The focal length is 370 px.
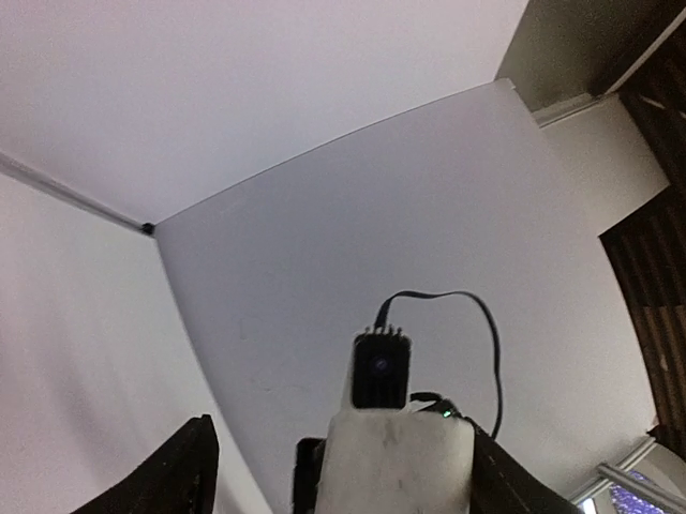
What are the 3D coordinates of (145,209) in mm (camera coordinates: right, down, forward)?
(-401, -88, 702)

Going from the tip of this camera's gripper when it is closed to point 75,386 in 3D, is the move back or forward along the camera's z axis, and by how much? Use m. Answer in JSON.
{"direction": "forward", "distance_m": 0.241}

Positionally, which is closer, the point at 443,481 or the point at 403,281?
the point at 443,481

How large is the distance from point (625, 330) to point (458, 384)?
0.468 m

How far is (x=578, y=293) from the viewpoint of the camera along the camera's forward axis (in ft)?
2.340

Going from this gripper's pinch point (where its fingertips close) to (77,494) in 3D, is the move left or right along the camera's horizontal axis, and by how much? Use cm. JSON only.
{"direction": "left", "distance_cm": 26.0}

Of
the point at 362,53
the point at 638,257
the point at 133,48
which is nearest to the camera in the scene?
the point at 133,48

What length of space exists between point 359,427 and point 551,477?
91.4cm

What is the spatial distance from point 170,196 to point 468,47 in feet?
2.288

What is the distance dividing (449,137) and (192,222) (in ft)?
2.046

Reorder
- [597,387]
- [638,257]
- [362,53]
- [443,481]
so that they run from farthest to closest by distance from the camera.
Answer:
1. [638,257]
2. [597,387]
3. [362,53]
4. [443,481]

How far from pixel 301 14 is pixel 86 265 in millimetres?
474

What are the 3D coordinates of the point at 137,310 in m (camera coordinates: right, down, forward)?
(-0.337, 0.102, 0.560)

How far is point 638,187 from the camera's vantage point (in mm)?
1264

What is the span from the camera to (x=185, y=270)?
0.766 meters

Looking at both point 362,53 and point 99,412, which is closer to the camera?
point 99,412

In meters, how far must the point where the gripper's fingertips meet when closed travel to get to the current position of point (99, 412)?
0.412

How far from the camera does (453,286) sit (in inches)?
28.98

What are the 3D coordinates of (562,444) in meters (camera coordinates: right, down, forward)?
(0.534, 0.454, 0.655)

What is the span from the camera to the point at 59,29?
26.3 cm

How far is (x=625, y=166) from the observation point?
128.1 centimetres

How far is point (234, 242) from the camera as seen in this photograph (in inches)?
30.49

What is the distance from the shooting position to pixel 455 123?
0.800 m

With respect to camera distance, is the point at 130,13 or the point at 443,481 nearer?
the point at 443,481

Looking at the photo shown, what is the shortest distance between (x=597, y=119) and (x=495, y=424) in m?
1.470

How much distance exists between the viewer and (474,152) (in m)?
0.785

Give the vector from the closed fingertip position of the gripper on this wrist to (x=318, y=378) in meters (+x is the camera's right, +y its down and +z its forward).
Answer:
(-0.031, 0.210, 0.624)
